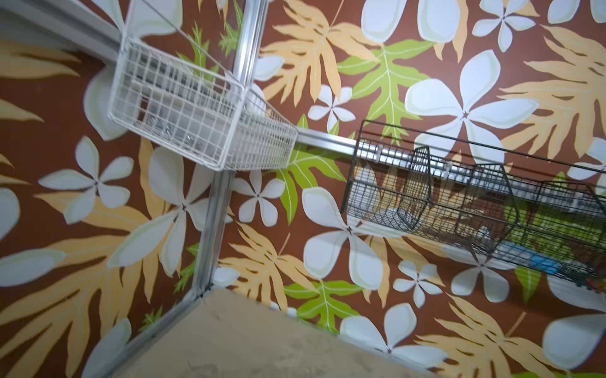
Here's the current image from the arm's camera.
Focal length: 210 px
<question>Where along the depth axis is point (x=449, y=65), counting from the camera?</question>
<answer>~379 millimetres.</answer>
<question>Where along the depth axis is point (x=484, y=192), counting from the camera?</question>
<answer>~394 millimetres.</answer>
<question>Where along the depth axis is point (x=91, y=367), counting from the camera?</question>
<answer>~300 millimetres.</answer>
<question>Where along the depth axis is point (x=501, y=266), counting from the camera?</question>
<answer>~423 millimetres.</answer>
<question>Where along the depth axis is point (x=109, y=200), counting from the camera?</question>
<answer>~279 millimetres.</answer>
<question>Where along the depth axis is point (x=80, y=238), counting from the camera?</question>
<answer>~258 millimetres.</answer>
